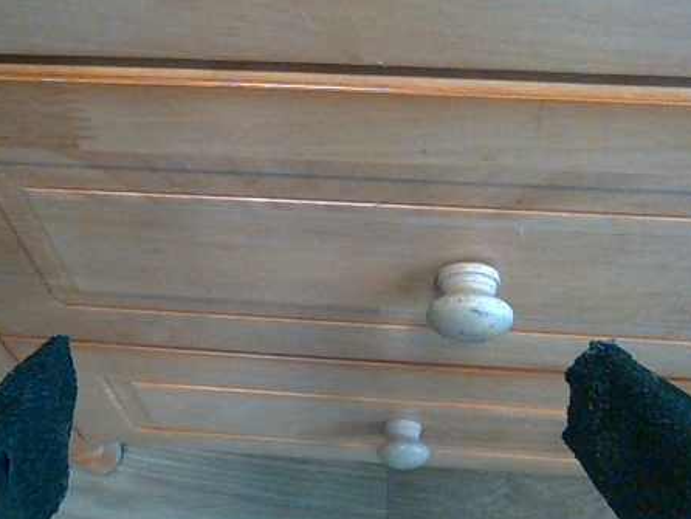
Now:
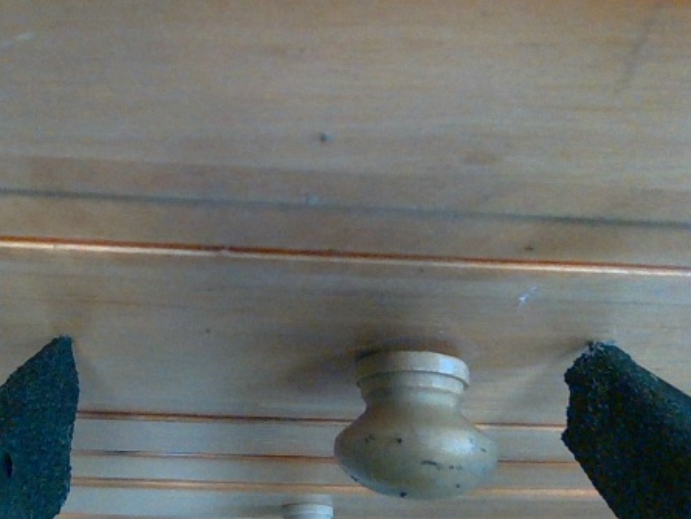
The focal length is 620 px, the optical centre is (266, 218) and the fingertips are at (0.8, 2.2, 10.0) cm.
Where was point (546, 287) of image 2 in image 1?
[532, 223]
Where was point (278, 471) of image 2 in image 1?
[382, 380]
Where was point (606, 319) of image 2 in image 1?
[569, 244]
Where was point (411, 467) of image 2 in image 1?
[466, 313]
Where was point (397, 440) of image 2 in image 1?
[459, 301]
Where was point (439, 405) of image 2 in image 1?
[482, 289]
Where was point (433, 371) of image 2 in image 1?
[476, 271]
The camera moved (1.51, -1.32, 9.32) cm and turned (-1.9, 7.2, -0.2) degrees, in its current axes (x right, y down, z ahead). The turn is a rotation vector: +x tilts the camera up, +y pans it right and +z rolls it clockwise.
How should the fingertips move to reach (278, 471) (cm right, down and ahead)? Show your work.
In image 1: (382, 380)
Lens distortion: small
With the camera's turn undone = (382, 380) rotated by (1.9, -7.2, 0.2) degrees = (302, 356)
Disparity in y = 356 − 471 = -115 px
Pixels from centre = 356 − 218 = 138 px
Depth = (focal length × move down − pixels from centre × move ahead) / disparity = (620 × (-1.32) − 138 × 9.32) / (-115) = (-818.4 − 1286.16) / (-115) = -2104.56 / (-115) = 18.3 cm
Right of the camera = (x − centre x) × depth / focal length = (278 − 266) × 18.3 / 620 = 0.4 cm
Down from the camera = (y − centre y) × depth / focal length = (471 − 218) × 18.3 / 620 = 7.5 cm
From the fingertips = (right, down, depth) − fingertips = (0.4, 7.5, 18.3) − (0.8, 2.2, 10.0) = (-0.4, 5.3, 8.3) cm
Between the fingers? no
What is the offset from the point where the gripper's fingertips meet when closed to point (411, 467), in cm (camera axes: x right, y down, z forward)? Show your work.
In image 1: (466, 313)
Lens distortion: small
With the camera's turn undone = (466, 313) rotated by (1.9, -7.2, 0.2) degrees = (382, 290)
Disparity in y = 290 − 467 = -177 px
Pixels from centre = 290 − 218 = 72 px
Depth = (focal length × move down − pixels from centre × move ahead) / disparity = (620 × (-1.32) − 72 × 9.32) / (-177) = (-818.4 − 671.04) / (-177) = -1489.44 / (-177) = 8.4 cm
Right of the camera = (x − centre x) × depth / focal length = (411 − 266) × 8.4 / 620 = 2.0 cm
Down from the camera = (y − centre y) × depth / focal length = (467 − 218) × 8.4 / 620 = 3.4 cm
From the fingertips = (right, down, depth) − fingertips = (2.0, 3.4, 8.4) − (0.8, 2.2, 10.0) = (1.2, 1.2, -1.6) cm
Between the fingers? yes
